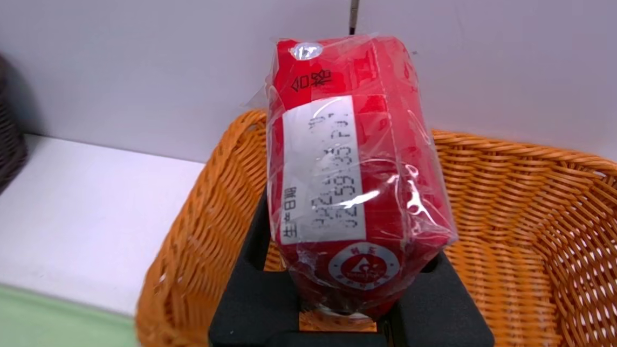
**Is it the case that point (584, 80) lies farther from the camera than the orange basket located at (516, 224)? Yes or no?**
No

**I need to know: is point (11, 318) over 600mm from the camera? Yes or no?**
No

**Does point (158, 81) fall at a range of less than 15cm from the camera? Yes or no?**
No

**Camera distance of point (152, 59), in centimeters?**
Its depth is about 28.7cm.

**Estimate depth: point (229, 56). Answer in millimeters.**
The camera is 271mm from point (229, 56).

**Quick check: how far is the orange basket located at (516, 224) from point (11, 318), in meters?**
It comes to 0.402m.

